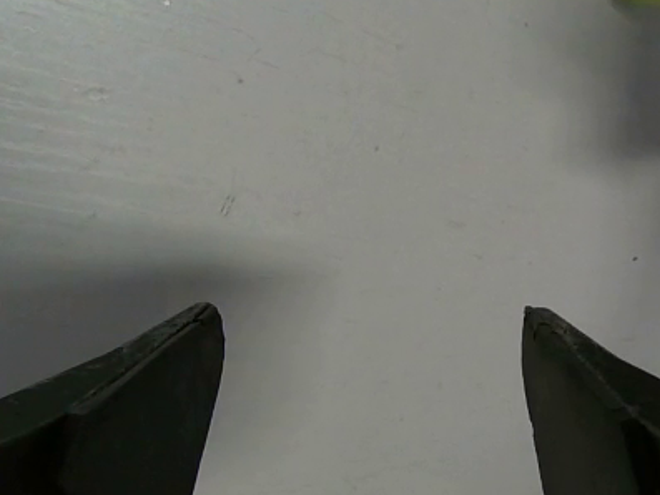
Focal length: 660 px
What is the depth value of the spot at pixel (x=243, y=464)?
about 23.9 cm

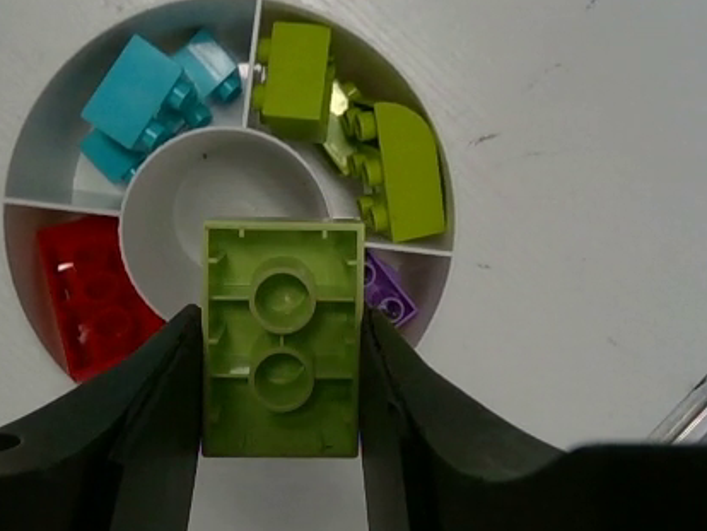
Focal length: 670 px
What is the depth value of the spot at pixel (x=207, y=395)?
about 13.3 cm

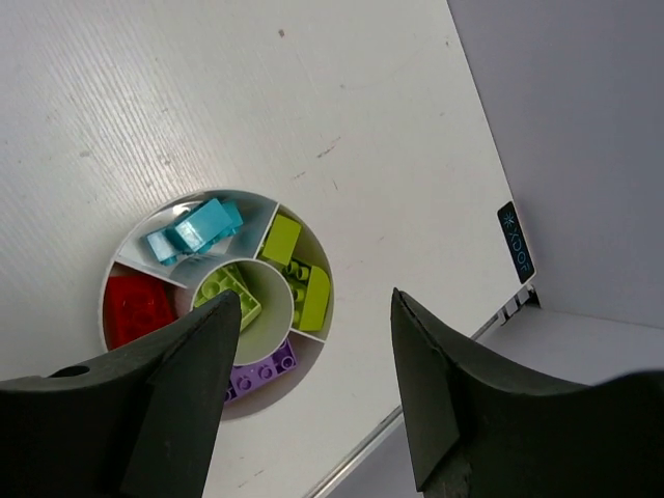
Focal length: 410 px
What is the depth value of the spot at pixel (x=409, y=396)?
about 11.7 cm

